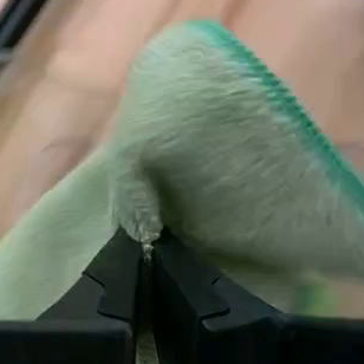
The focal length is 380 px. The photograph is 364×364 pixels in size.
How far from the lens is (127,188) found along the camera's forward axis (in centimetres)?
10.2

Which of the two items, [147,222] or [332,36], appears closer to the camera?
[147,222]

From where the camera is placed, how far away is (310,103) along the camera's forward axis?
0.30m

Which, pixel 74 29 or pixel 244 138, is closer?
pixel 244 138

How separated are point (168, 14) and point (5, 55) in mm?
136

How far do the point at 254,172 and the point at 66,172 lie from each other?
0.20 m

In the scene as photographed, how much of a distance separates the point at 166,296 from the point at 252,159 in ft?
0.18

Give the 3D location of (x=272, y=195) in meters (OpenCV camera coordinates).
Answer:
(0.026, 0.004, 0.121)

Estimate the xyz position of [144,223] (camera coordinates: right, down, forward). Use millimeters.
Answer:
(-10, 11, 96)

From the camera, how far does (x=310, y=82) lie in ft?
1.00

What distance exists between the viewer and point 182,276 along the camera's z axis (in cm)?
7.5

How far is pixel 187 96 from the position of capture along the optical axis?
11.2 cm

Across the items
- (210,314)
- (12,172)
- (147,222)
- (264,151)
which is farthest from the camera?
(12,172)

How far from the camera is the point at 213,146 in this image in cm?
11.3

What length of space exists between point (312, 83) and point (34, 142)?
21.5cm

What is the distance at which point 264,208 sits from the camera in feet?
0.40

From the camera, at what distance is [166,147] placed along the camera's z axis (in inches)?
4.27

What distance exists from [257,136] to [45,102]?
221mm

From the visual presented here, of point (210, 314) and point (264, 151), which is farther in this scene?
point (264, 151)

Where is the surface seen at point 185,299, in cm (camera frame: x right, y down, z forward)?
(0.0, 2.0, 6.8)

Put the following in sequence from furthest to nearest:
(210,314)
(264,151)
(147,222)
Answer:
1. (264,151)
2. (147,222)
3. (210,314)

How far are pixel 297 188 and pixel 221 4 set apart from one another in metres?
0.23

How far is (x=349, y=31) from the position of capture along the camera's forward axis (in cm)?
31.3
